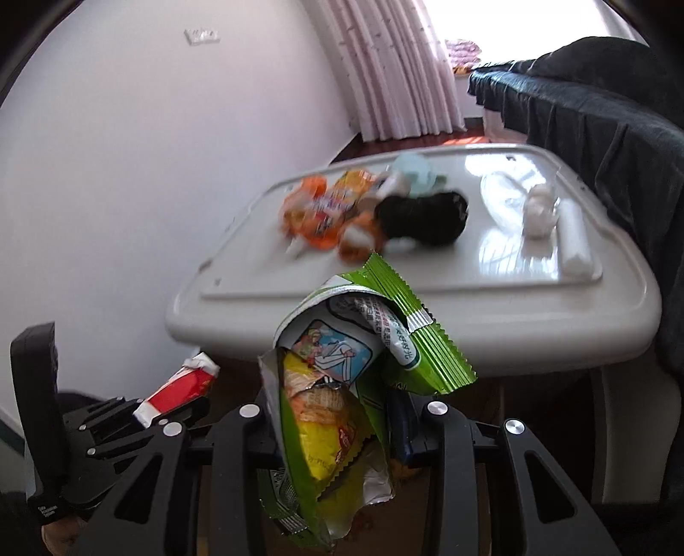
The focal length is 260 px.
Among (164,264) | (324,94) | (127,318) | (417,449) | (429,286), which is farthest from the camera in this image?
(324,94)

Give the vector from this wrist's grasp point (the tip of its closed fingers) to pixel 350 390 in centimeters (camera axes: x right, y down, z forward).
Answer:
(0.1, -0.6, -4.6)

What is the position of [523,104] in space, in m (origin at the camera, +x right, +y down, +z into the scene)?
(0.433, -0.471, 0.397)

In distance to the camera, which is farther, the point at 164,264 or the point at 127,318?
the point at 164,264

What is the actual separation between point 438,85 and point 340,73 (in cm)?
74.0

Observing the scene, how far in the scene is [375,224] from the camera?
10.13 inches

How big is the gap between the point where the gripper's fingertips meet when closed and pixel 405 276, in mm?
134

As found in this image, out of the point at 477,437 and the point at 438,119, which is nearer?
the point at 477,437

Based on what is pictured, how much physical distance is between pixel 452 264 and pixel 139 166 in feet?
2.493

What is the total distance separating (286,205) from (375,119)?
1.863 m

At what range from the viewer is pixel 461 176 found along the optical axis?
34.6 cm

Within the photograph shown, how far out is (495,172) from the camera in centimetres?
32.9

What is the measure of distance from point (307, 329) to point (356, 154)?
1946mm

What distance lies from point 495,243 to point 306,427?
0.245 metres

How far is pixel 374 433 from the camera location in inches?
3.36

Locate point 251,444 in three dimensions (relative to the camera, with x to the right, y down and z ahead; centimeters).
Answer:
(-2.9, 4.5, 6.8)

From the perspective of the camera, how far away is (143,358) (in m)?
0.524

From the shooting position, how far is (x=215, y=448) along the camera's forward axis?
0.190ft

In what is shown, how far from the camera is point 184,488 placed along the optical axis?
0.154ft

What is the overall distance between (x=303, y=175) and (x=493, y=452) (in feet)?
1.981

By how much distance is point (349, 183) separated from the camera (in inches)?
13.54

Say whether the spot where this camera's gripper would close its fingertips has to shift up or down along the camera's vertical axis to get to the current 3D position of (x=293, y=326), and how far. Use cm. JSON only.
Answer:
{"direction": "up", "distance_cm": 2.7}

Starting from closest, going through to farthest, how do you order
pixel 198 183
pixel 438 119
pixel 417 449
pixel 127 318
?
pixel 417 449
pixel 127 318
pixel 198 183
pixel 438 119

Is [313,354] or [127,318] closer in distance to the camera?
[313,354]

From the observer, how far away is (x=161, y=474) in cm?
4.4

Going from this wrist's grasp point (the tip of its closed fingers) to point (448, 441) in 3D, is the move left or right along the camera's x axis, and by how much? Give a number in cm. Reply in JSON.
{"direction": "right", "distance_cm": 2.8}

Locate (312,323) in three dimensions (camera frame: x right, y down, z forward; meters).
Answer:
(-0.011, 0.009, 0.086)
